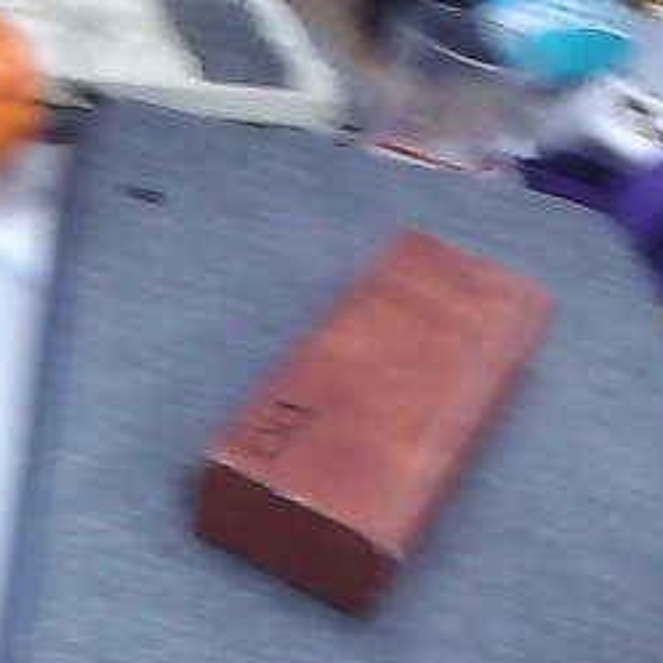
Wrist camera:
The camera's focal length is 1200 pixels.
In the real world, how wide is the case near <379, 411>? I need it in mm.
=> Looks like 67 mm.
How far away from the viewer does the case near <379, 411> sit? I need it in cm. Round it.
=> The case near <379, 411> sits about 38 cm away.
